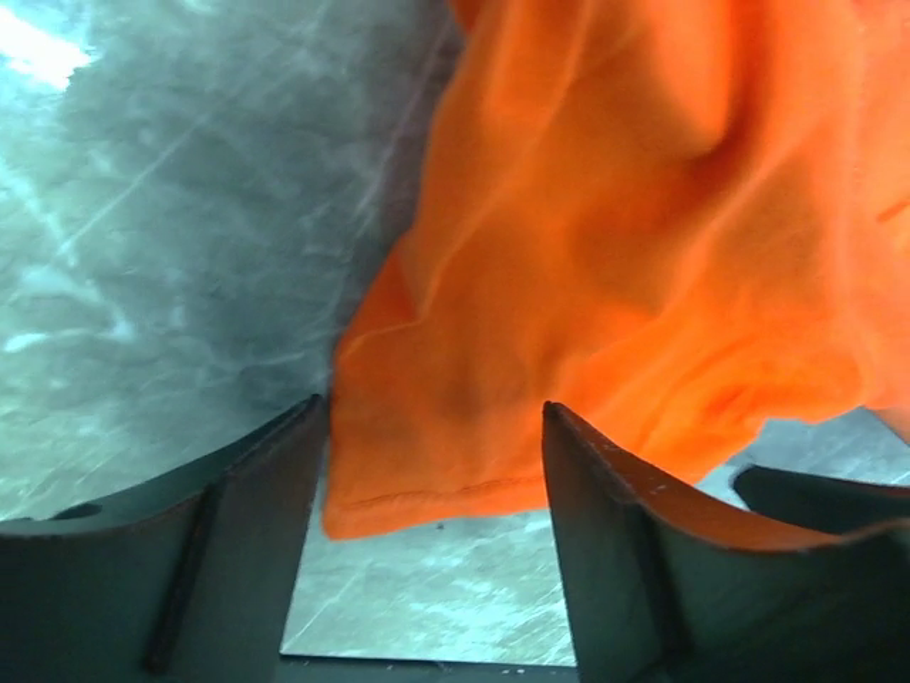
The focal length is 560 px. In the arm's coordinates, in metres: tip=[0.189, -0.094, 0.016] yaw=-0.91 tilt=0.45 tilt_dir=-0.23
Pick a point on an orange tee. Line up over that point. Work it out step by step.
Orange tee: at (656, 242)
Going straight down, the gripper lands at: (423, 396)
Error right in the picture ≈ 0.053 m
Error up in the picture ≈ 0.046 m
Picture right, in the arm's axes = (cos(yaw), sin(yaw)) = (cos(-0.91), sin(-0.91)) = (0.614, -0.790)
Picture up, in the arm's axes = (-sin(yaw), cos(yaw)) = (0.790, 0.614)
Move = error right * picture right + error up * picture up = 0.053 * (0.614, -0.790) + 0.046 * (0.790, 0.614) = (0.069, -0.014) m
Goal = tip + move = (0.189, -0.094) + (0.069, -0.014) = (0.258, -0.108) m
Distance to move = sqrt(0.069^2 + (-0.014)^2) = 0.070 m
Already lined up (within 0.02 m)? 0.070 >= 0.02, so no
